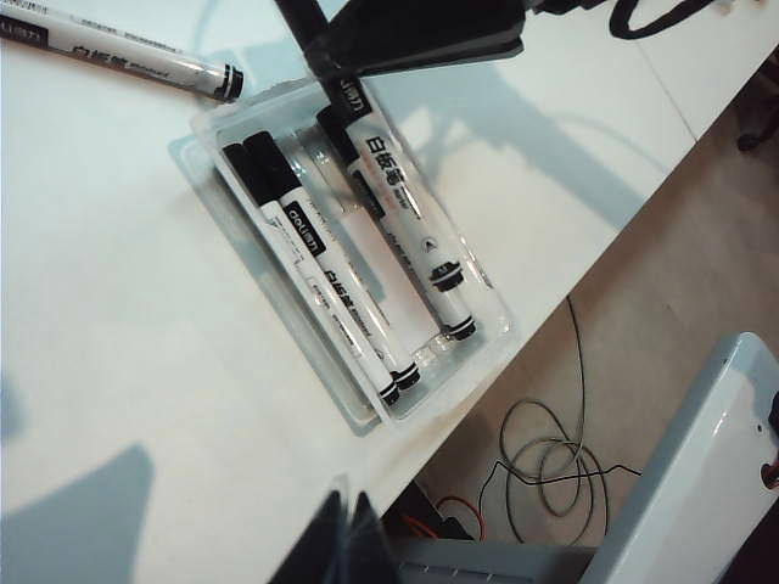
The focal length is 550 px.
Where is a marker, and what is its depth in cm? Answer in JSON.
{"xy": [31, 23], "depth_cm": 22.1}
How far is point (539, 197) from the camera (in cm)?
37.8
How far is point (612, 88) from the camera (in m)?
0.457
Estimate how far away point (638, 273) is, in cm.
166.6
